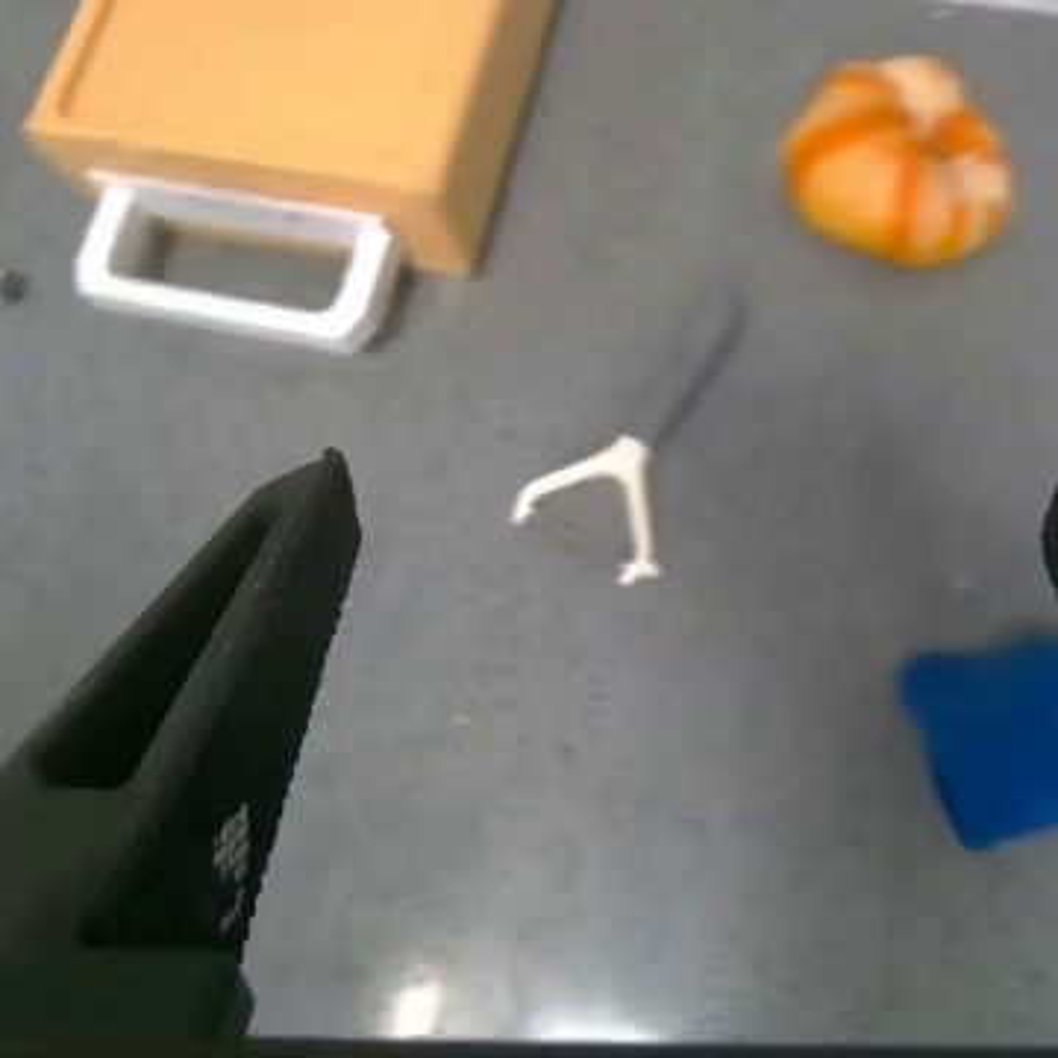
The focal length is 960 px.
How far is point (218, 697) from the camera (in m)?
0.083
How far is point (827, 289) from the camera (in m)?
0.452
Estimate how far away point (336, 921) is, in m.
0.398
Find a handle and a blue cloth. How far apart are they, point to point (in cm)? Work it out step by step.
Handle: at (142, 201), depth ≈ 45.2 cm
Blue cloth: at (1003, 706), depth ≈ 35.1 cm
Difference in the image plane ≈ 43.2 cm
Depth difference = 45.2 - 35.1 = 10.1 cm
Total distance = √(difference in the image plane² + depth difference²) = √(43.2² + 10.1²) = 44.4 cm
